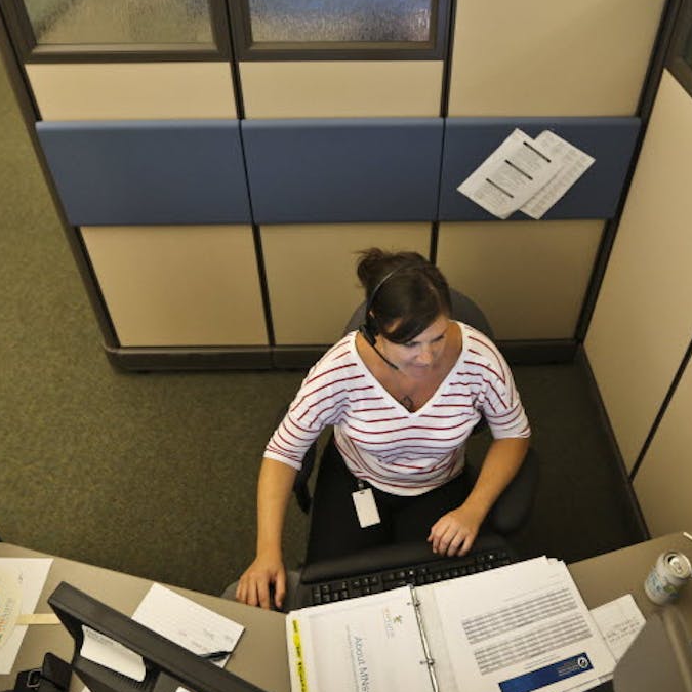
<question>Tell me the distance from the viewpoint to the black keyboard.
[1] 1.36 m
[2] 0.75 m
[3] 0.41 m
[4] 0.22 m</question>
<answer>[1] 1.36 m</answer>
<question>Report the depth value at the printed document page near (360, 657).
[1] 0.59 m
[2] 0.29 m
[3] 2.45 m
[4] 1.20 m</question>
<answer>[4] 1.20 m</answer>
